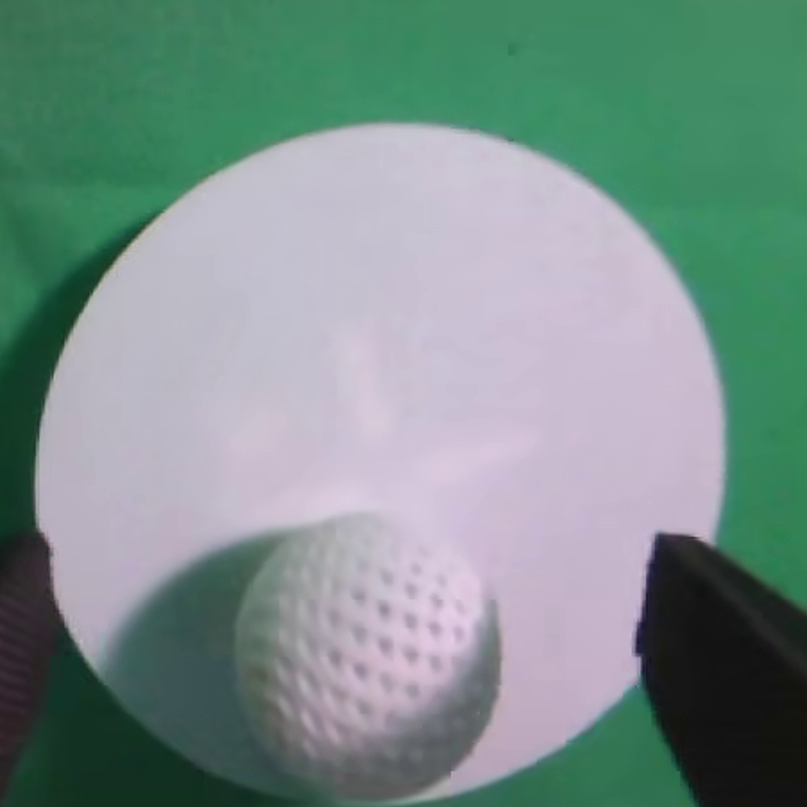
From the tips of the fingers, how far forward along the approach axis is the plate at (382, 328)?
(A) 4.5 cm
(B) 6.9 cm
(A) 4.5 cm

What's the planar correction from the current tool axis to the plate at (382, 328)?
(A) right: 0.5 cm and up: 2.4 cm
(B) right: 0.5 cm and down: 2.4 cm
(A) right: 0.5 cm and up: 2.4 cm

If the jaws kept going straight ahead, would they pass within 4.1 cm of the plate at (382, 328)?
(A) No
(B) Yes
(B) Yes

